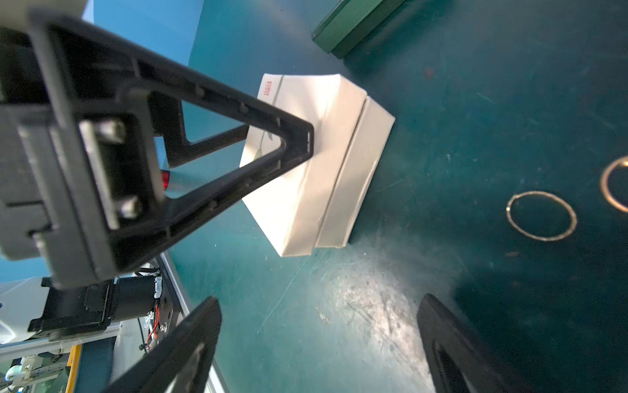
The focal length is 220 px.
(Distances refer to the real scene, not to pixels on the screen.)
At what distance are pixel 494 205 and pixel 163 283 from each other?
1.525 feet

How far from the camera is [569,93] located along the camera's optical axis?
0.295ft

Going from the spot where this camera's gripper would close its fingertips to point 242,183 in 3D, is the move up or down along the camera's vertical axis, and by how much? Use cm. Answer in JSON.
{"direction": "up", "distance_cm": 5.3}

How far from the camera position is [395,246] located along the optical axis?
0.128m

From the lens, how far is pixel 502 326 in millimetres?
92

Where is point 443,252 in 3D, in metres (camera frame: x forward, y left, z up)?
(0.111, -0.066, -0.030)

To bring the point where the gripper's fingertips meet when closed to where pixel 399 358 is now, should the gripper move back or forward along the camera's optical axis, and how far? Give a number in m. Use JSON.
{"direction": "forward", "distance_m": 0.022}

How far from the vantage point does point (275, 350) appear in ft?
0.588

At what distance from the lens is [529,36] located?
4.01 inches

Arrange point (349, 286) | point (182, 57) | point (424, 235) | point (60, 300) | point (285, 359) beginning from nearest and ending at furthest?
point (424, 235)
point (349, 286)
point (285, 359)
point (60, 300)
point (182, 57)

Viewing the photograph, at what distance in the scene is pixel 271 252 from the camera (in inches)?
8.06

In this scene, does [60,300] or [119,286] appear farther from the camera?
[119,286]

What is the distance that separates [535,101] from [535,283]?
7.2cm

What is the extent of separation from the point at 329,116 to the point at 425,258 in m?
0.085

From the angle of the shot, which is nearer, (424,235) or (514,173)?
(514,173)

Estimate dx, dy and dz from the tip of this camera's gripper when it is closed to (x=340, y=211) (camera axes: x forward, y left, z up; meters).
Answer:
(0.042, -0.012, 0.038)

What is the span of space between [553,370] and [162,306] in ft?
1.496

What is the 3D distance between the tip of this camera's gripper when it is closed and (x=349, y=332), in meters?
0.057

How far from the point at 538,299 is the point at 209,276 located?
1.002 ft

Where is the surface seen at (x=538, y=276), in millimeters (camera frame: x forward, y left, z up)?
(87, -89, -33)

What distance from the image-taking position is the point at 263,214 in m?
0.142

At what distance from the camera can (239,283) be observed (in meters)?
0.233

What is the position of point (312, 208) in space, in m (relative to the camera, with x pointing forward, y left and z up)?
(0.124, 0.001, -0.010)

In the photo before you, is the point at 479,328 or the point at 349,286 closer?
the point at 479,328

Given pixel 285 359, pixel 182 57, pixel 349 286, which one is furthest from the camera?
pixel 182 57

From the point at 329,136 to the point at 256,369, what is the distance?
0.647ft

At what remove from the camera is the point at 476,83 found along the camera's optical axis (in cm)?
11.4
